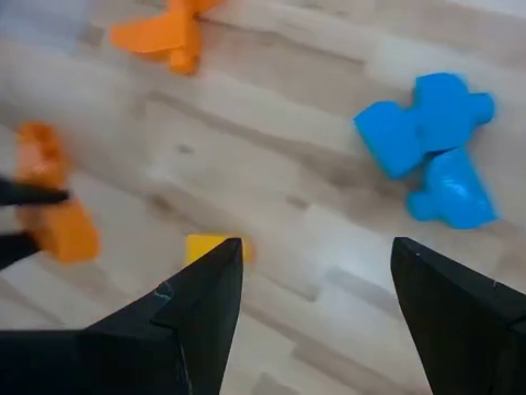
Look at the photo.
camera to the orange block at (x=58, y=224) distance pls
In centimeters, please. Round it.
About 30 centimeters.
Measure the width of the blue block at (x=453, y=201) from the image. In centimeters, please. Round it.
About 6 centimeters.
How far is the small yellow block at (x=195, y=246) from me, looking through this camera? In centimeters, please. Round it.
About 35 centimeters.
